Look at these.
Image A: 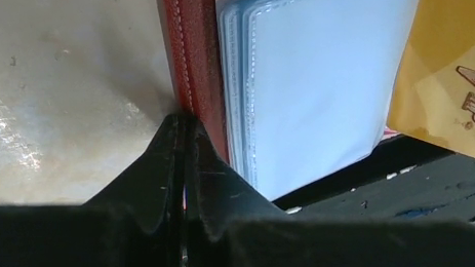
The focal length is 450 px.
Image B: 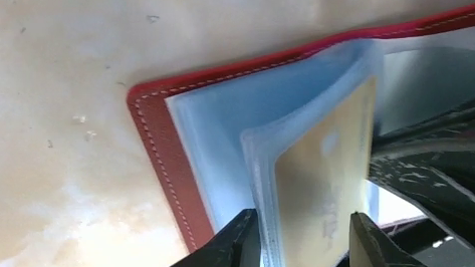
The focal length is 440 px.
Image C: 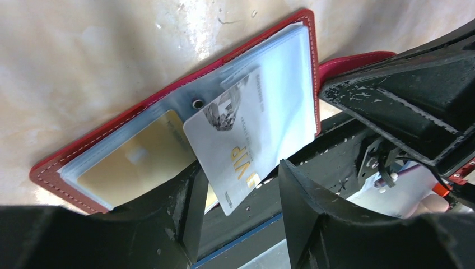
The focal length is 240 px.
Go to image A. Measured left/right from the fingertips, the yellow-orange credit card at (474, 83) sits 92 millimeters right.
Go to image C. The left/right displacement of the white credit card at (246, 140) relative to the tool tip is 3 millimeters right.
